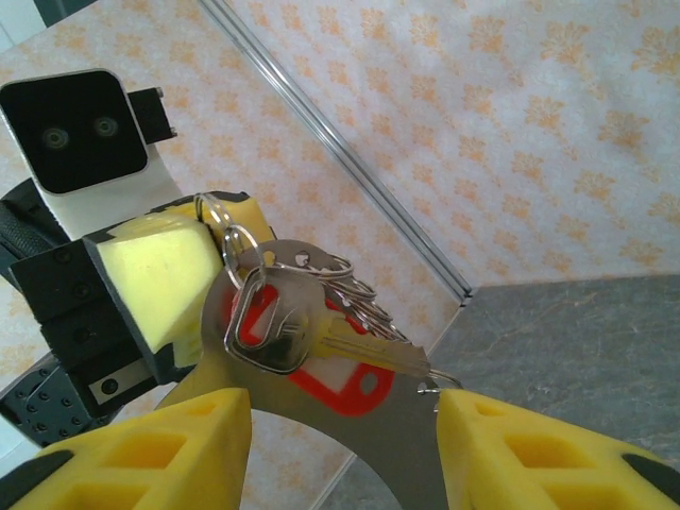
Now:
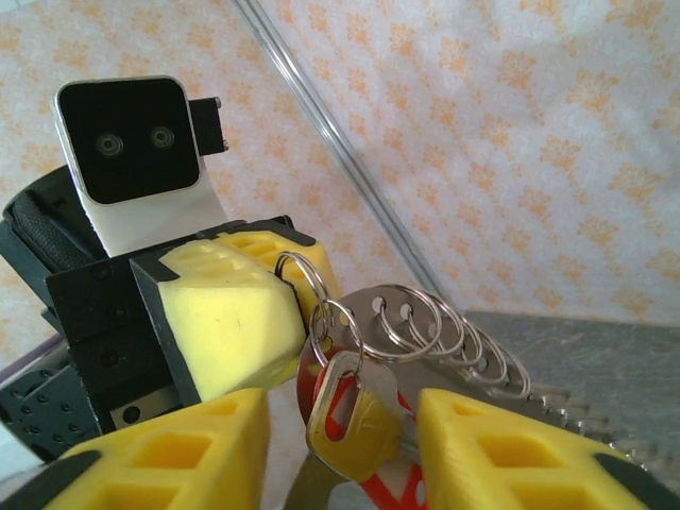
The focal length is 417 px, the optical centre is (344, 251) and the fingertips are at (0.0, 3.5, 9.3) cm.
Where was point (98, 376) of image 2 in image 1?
[72, 352]
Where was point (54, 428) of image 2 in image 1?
[59, 424]
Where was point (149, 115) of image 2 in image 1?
[89, 107]
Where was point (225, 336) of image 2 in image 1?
[156, 280]
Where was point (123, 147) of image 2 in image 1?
[69, 139]
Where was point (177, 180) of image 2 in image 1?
[127, 166]
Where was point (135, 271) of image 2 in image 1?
[87, 245]
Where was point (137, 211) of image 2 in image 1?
[95, 201]
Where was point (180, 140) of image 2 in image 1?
[123, 129]
